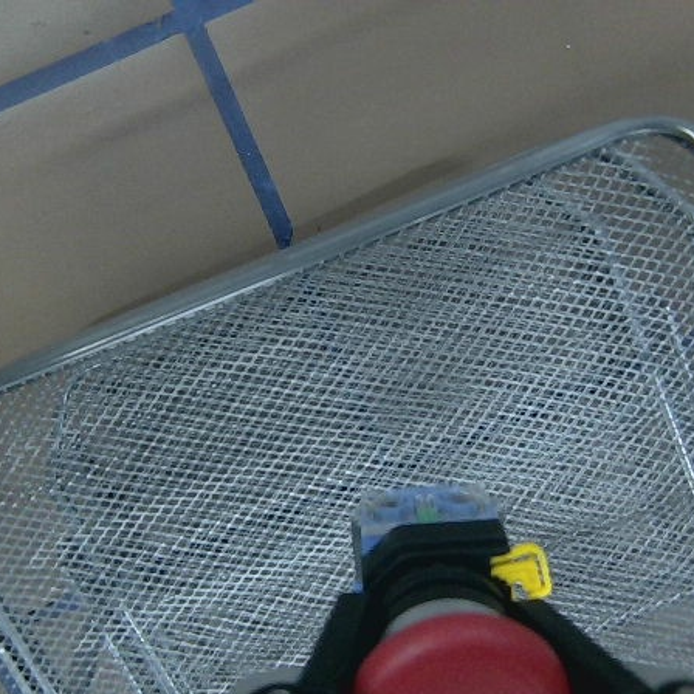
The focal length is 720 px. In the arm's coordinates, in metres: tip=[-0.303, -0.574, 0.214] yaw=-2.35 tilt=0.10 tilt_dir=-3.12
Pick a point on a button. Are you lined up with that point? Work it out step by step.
Button: at (462, 682)
Spot straight below the gripper: (441, 631)
Error right in the image ≈ -0.001 m
Error up in the image ≈ 0.010 m (as if seen from straight overhead; perspective puts the point's pixel below the landing spot)
Image right, in the arm's axes = (cos(yaw), sin(yaw)) = (cos(-2.35), sin(-2.35)) = (-0.703, -0.711)
Image up, in the arm's axes = (-sin(yaw), cos(yaw)) = (0.711, -0.703)
Move = error right * image right + error up * image up = -0.001 * (-0.703, -0.711) + 0.010 * (0.711, -0.703) = (0.008, -0.006) m
New position = tip + move = (-0.303, -0.574) + (0.008, -0.006) = (-0.295, -0.580) m
Distance to move = sqrt(0.008^2 + (-0.006)^2) = 0.010 m
Lined up (within 0.02 m)? 0.010 < 0.02, so yes
